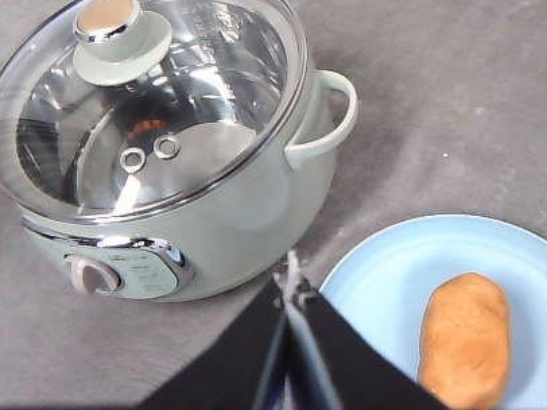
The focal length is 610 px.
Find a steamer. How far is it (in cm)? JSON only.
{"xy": [252, 215], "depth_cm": 39.9}
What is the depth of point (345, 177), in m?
0.512
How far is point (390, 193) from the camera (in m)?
0.494
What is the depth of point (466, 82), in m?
0.542
